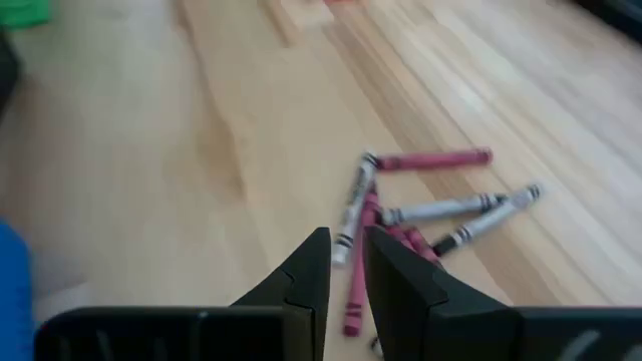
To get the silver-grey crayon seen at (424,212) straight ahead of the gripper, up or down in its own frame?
down
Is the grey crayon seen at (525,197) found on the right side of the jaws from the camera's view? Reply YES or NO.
YES
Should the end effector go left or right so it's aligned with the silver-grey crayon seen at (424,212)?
right
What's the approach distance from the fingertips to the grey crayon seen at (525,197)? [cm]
9.1 cm
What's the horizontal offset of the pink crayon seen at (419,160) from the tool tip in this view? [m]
right by 0.056 m
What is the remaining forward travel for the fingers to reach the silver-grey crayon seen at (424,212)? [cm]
7.4 cm
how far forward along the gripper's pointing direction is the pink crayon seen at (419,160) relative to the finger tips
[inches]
4.4 in
